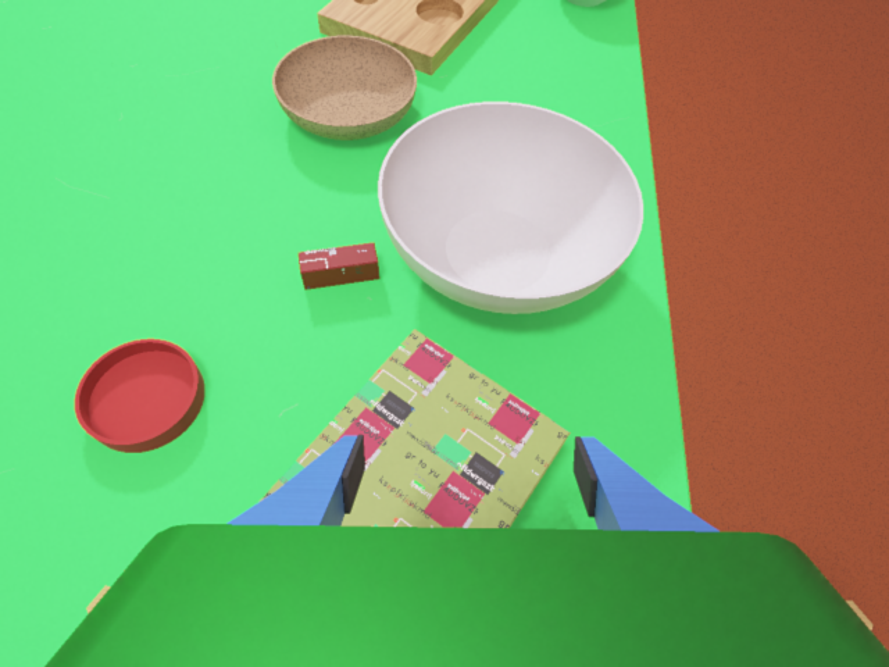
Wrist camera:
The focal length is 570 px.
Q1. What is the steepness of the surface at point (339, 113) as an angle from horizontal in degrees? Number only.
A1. 0

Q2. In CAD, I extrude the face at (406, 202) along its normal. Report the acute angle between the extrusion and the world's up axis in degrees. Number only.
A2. 52

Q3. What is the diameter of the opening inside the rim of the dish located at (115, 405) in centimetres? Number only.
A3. 6.3

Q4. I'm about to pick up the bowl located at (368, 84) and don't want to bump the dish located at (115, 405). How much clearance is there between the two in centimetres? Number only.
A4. 20.0

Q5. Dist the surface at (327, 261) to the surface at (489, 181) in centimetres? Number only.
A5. 14.2

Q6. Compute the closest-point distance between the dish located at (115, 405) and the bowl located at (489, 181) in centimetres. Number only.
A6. 14.0

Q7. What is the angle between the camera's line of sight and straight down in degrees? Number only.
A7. 31

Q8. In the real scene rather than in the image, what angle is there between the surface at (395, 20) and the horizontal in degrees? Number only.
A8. 0

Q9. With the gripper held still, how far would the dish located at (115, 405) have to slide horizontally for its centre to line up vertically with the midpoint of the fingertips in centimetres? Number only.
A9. 20.0

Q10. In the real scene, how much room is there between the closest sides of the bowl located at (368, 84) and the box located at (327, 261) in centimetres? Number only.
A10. 10.8

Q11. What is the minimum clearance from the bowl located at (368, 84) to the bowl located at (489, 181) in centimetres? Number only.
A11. 5.7

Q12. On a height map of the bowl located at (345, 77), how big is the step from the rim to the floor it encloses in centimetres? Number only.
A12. 2.8

